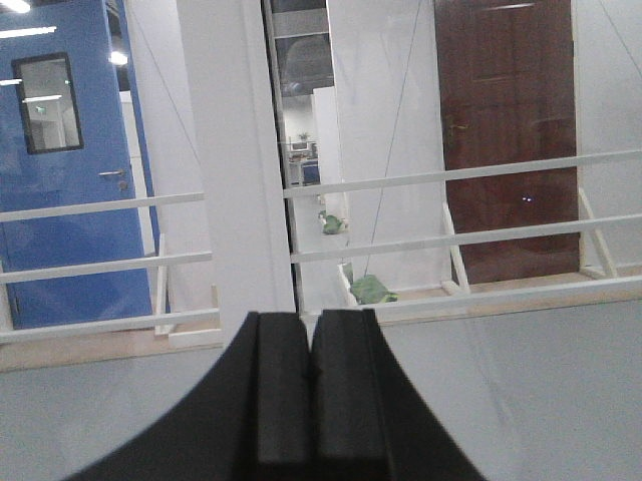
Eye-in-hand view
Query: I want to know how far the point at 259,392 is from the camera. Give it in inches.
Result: Close to 3.4 in.
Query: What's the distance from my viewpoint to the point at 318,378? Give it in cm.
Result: That's 8.8 cm.
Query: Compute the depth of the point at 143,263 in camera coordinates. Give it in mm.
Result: Around 634 mm.
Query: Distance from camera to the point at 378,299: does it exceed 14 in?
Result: yes
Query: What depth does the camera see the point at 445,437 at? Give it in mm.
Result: Approximately 78 mm.
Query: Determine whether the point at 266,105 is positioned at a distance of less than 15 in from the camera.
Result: no
